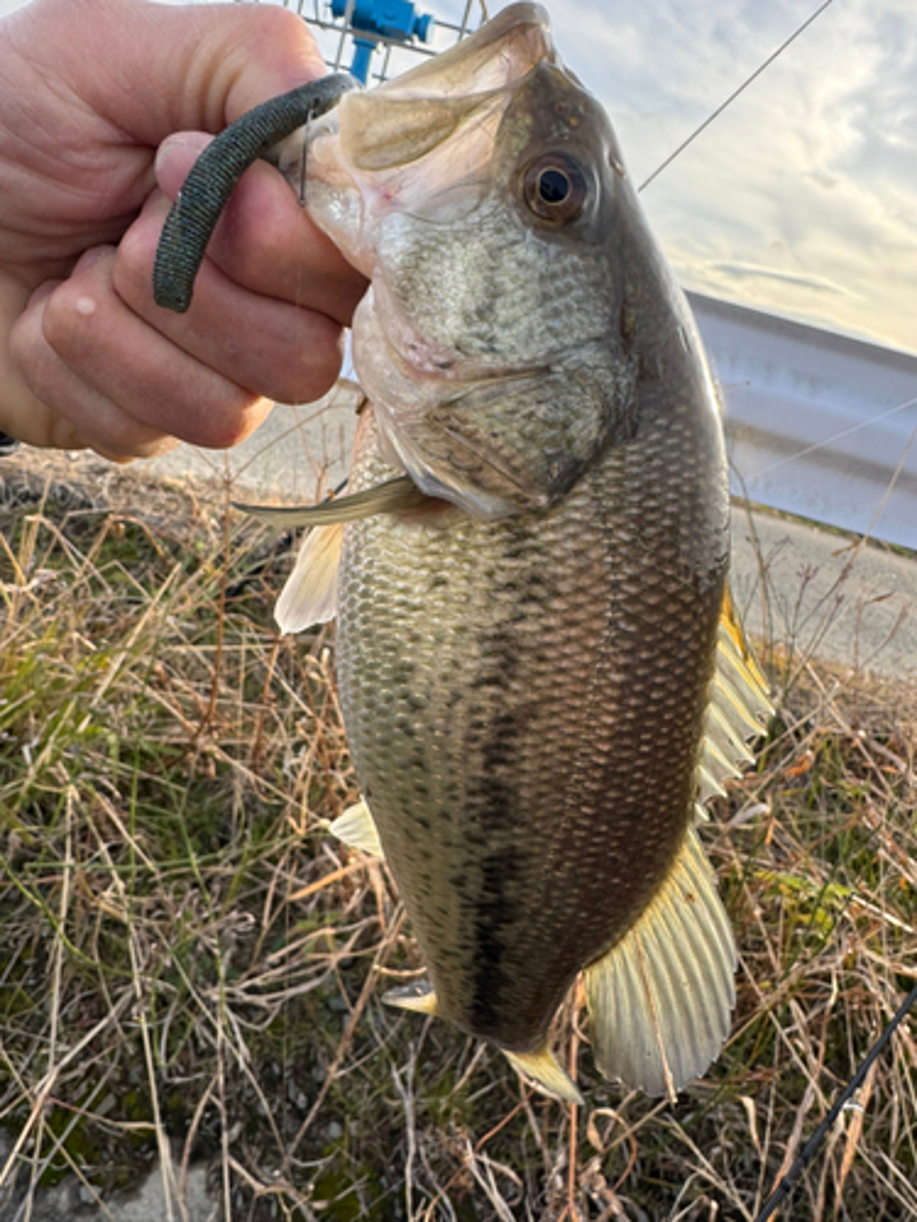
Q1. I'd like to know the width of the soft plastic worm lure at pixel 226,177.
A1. 11 millimetres

